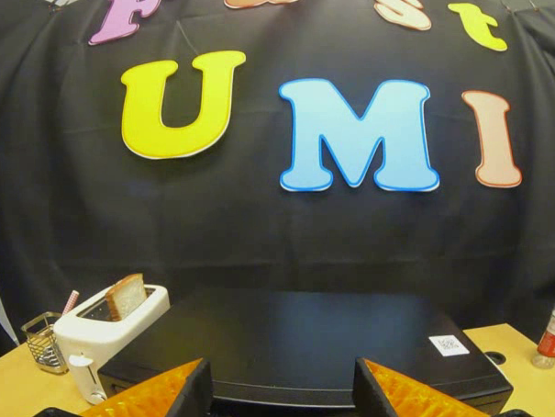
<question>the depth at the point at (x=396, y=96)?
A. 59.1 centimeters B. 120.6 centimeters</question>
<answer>A</answer>
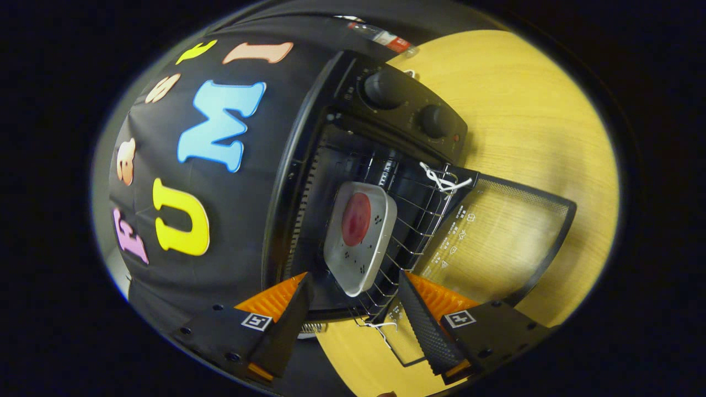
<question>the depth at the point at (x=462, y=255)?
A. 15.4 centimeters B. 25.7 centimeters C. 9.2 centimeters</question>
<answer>A</answer>
